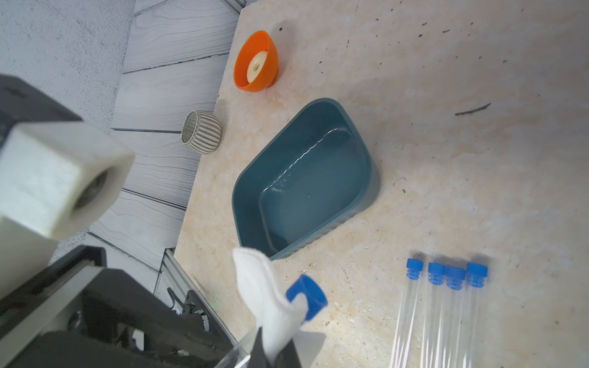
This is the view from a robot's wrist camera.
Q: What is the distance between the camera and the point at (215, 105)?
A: 26.8 in
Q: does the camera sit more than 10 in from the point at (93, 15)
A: Yep
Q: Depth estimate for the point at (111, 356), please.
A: 3.1 in
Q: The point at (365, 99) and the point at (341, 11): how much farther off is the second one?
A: 2.5 in
